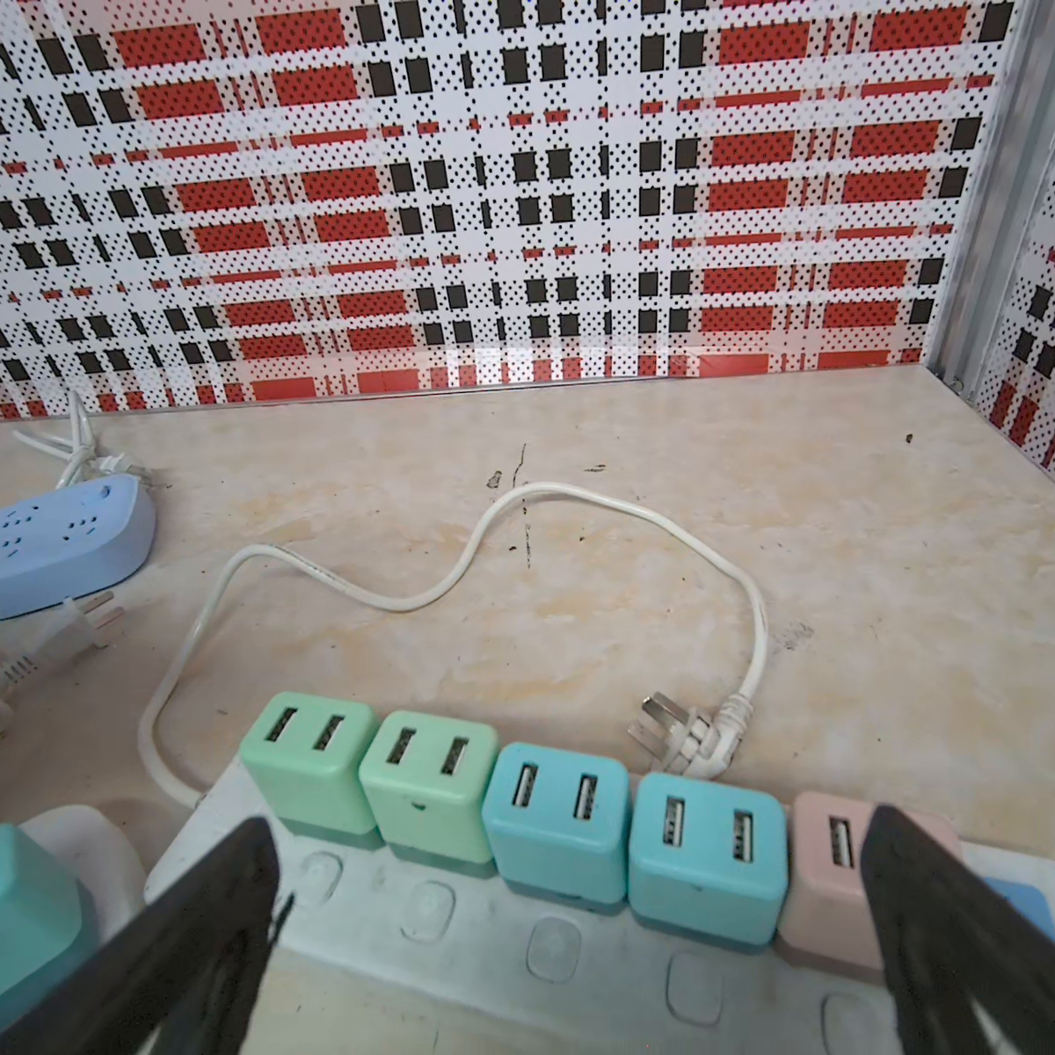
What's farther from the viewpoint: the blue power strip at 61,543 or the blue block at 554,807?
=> the blue power strip
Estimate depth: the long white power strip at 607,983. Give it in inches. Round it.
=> 7 in
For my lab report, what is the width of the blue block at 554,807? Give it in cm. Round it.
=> 4 cm
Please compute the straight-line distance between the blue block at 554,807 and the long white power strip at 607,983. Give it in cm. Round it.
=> 5 cm
